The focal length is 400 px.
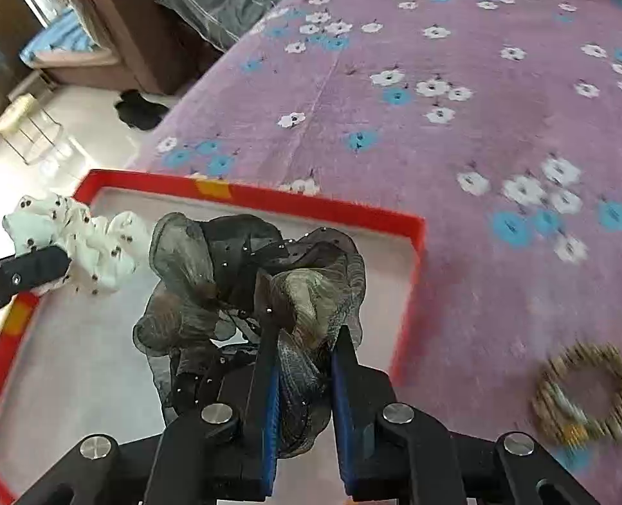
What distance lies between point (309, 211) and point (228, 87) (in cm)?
18.8

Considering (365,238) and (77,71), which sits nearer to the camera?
(365,238)

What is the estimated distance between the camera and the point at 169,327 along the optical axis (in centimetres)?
13.2

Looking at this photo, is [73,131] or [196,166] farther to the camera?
[73,131]

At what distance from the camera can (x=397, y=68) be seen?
1.029ft

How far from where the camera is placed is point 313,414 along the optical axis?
10.9 centimetres

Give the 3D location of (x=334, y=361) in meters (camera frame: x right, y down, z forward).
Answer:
(0.006, 0.030, 0.104)

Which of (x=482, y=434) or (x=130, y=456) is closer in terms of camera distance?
(x=130, y=456)

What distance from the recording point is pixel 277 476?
18.0 centimetres

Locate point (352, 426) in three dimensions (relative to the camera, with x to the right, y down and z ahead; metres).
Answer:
(0.009, 0.037, 0.078)

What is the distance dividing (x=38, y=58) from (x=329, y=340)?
2929 mm

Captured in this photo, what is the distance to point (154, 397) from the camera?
210 millimetres

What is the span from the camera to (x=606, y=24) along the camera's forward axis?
289 millimetres

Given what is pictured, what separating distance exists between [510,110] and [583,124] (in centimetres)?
6.2

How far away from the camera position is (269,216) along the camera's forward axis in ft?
0.824

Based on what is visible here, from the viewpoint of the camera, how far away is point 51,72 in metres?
2.160

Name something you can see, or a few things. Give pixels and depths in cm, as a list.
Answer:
- grey-brown sheer scrunchie [243,279]: 13.4 cm
- purple flowered cloth [500,112]: 26.4 cm

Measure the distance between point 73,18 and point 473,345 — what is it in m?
2.917
